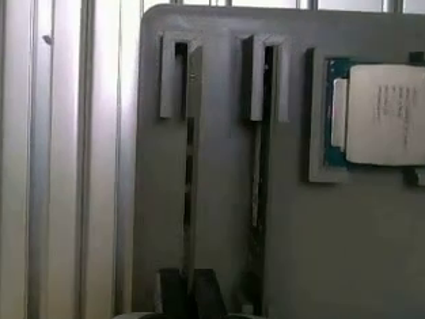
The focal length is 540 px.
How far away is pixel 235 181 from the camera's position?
9.48 inches

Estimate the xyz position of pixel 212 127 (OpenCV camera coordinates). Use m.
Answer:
(0.000, -0.014, 0.237)

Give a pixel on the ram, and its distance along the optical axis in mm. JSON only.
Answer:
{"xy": [187, 170], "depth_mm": 238}

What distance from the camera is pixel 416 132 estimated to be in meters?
0.236

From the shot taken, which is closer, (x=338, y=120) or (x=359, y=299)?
(x=338, y=120)

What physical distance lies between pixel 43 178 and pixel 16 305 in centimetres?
5.9

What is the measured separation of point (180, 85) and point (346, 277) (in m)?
0.114

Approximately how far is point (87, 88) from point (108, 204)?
2.09 inches

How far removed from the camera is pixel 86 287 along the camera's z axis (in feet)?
0.797

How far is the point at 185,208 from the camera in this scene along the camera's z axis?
240 millimetres

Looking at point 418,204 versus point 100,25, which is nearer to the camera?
point 100,25

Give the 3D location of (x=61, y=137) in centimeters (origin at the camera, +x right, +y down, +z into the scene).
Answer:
(-6.8, -1.0, 23.5)

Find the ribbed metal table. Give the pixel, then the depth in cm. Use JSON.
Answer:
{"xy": [22, 132], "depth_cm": 23.3}

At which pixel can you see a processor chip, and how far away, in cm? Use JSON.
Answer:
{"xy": [387, 114], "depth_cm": 23.3}

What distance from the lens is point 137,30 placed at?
236 mm

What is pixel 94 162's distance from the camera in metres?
0.238

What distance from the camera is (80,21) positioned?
0.232 m

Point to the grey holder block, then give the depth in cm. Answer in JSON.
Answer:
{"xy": [348, 241], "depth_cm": 25.0}

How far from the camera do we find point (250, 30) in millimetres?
236

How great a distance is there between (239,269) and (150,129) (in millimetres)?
74
